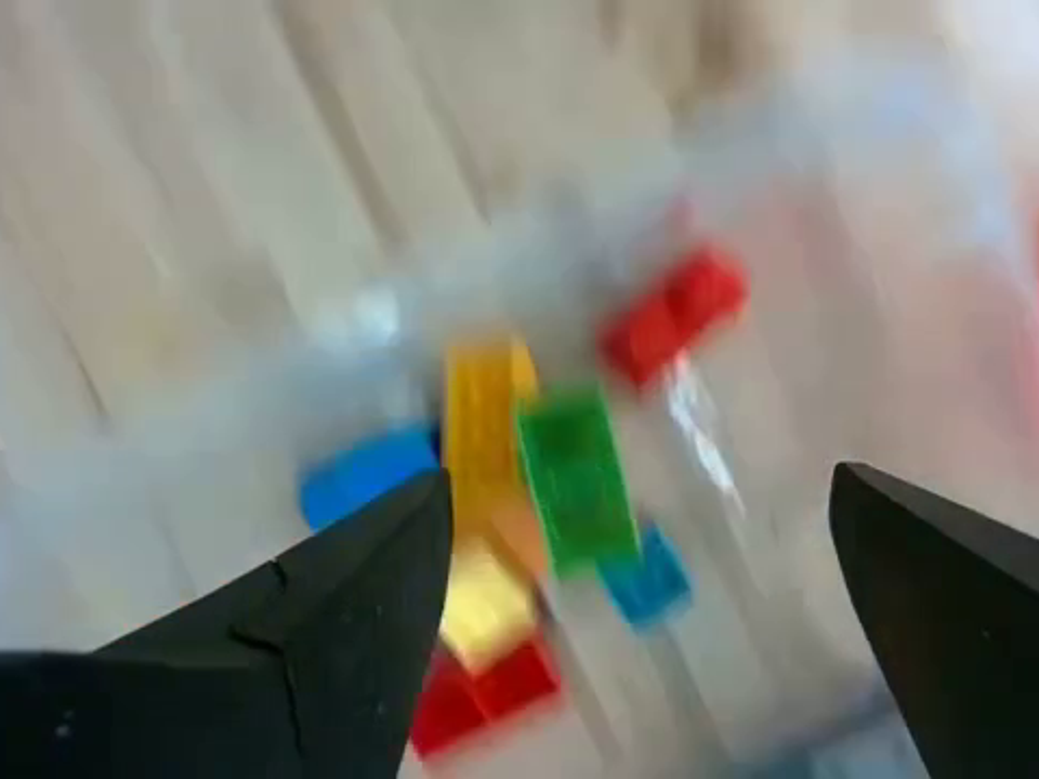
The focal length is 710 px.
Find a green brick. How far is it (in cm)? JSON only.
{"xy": [563, 420], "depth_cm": 24.5}
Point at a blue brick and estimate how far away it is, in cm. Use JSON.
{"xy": [395, 455], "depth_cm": 27.0}
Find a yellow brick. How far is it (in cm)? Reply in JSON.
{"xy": [488, 615], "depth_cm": 27.1}
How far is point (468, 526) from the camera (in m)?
0.261
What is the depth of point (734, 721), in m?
0.331
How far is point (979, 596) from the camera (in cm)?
7.3
